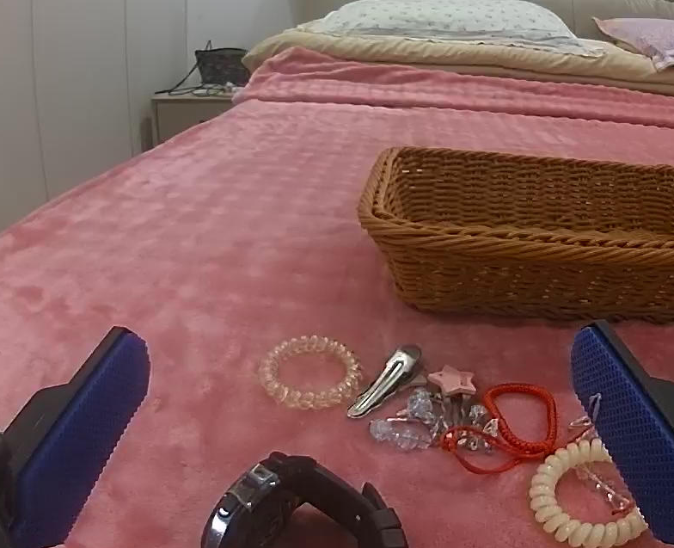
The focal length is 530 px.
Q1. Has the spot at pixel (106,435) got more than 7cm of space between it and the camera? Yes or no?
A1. yes

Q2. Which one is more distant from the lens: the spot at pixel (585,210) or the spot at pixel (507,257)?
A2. spot at pixel (585,210)

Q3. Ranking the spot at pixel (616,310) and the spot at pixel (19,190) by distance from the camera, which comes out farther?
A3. spot at pixel (19,190)

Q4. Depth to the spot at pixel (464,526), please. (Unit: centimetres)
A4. 17.9

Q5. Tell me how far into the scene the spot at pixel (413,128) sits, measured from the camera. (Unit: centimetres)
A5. 79.9

